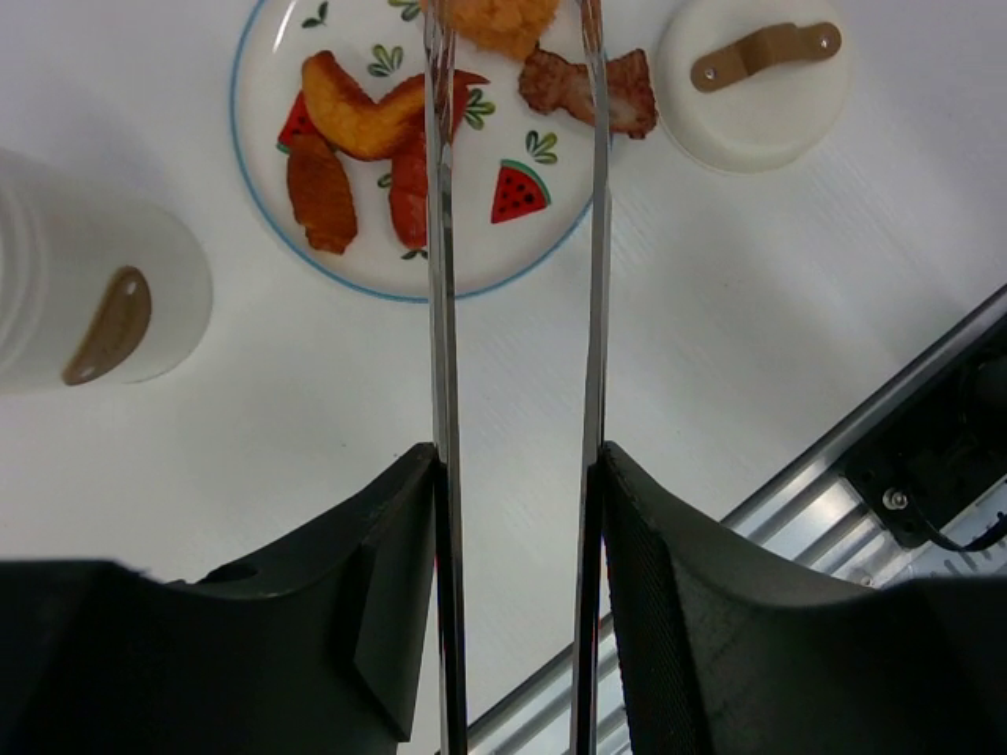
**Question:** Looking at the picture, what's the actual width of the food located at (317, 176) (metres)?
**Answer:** about 0.032 m

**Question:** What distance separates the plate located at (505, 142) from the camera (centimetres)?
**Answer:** about 34.3 cm

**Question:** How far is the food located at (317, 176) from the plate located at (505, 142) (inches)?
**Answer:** about 4.1 in

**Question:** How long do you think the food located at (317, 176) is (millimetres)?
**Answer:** about 64 mm

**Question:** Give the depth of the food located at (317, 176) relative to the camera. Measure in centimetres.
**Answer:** about 32.6 cm

